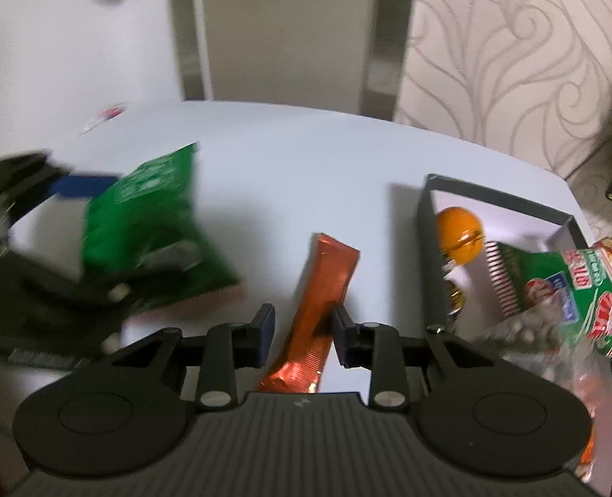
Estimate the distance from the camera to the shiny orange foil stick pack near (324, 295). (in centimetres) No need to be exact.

17 centimeters

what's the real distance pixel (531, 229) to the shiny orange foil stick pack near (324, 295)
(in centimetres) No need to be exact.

21 centimeters

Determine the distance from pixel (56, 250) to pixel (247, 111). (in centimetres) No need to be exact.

27 centimeters

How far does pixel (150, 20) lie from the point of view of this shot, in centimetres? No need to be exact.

39 centimeters

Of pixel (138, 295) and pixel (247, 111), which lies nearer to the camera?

pixel (138, 295)

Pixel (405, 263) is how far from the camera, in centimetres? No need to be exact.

20 centimeters

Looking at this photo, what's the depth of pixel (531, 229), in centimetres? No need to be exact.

22 centimeters

